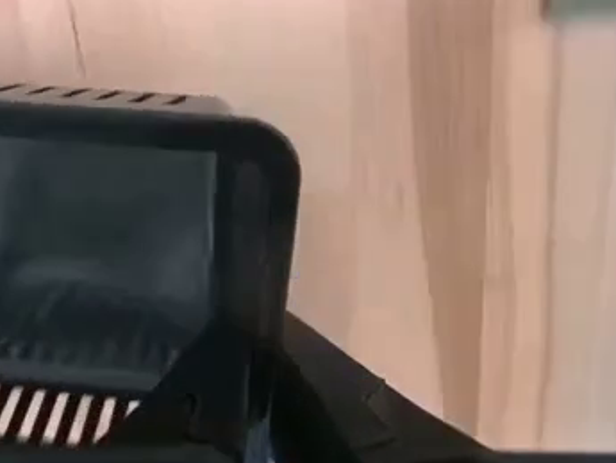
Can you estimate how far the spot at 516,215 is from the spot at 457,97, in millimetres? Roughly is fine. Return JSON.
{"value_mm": 48}
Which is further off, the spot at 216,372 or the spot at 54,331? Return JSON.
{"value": "spot at 54,331"}
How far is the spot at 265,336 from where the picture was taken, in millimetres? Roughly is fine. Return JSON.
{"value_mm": 97}
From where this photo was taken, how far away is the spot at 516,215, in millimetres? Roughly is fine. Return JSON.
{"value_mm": 211}
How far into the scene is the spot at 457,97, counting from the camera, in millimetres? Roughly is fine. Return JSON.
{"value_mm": 191}
